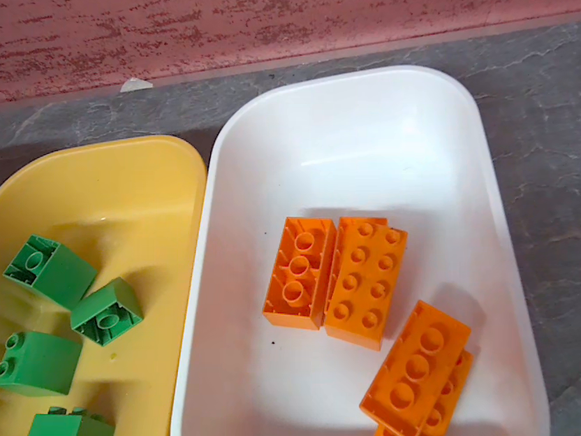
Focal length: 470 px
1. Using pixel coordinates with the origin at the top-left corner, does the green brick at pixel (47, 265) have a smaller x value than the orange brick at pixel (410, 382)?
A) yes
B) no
A)
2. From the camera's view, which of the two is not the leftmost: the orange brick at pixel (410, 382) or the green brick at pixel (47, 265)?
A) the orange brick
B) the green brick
A)
